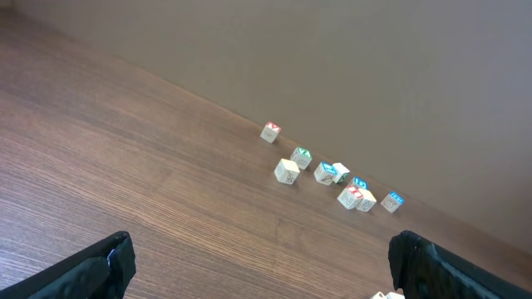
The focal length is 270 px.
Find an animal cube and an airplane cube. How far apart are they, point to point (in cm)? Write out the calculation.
Animal cube: pixel (287, 170), depth ≈ 45.9 cm
Airplane cube: pixel (272, 129), depth ≈ 56.5 cm
Offset across the image ≈ 8.2 cm
Depth offset = 56.5 - 45.9 = 10.6 cm
Distance = √(offset across the image² + depth offset²) = √(8.2² + 10.6²) = 13.4 cm
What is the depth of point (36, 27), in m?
0.52
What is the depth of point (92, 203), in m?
0.27
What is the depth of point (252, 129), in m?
0.59
